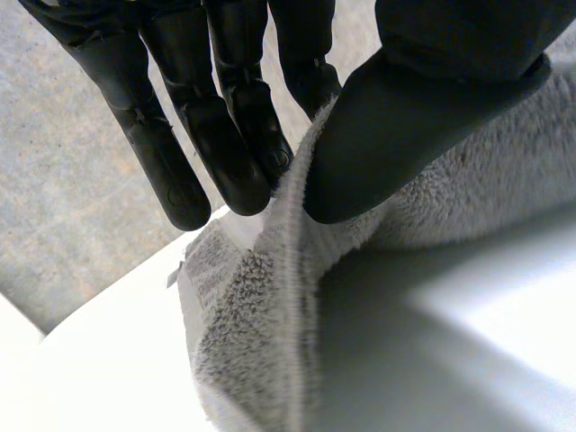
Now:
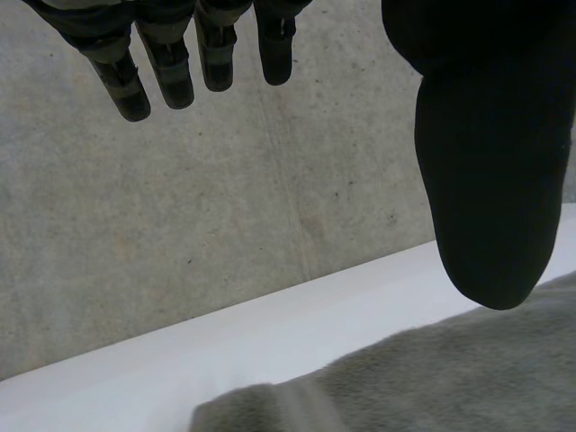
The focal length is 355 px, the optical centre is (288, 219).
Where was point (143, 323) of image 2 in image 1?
[174, 227]
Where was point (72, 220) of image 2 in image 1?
[58, 147]
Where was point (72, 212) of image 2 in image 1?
[54, 139]
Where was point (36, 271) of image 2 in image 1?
[48, 209]
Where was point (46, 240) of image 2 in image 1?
[42, 176]
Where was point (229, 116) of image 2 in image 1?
out of view
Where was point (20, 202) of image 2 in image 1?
out of view
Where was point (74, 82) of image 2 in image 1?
out of view
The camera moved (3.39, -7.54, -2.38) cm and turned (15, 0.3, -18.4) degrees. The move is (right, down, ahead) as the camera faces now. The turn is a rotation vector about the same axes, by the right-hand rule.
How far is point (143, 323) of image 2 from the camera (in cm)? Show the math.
Match in image 1: (174, 227)
Lens distortion: small
With the camera's turn undone = (174, 227) rotated by (-15, -0.3, 18.4) degrees = (157, 282)
Shift in y = 282 - 323 = -41 px
Pixels from centre = 282 - 219 = 63 px
Depth = (focal length * move down - pixels from centre * move ahead) / shift = (355 * (-7.54) - 63 * (-2.38)) / (-41) = (-2676.7 - (-149.94)) / (-41) = -2526.76 / (-41) = 61.6 cm
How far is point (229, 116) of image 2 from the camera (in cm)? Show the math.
Match in image 1: out of view, so can't triangulate
Estimated depth: about 64.8 cm
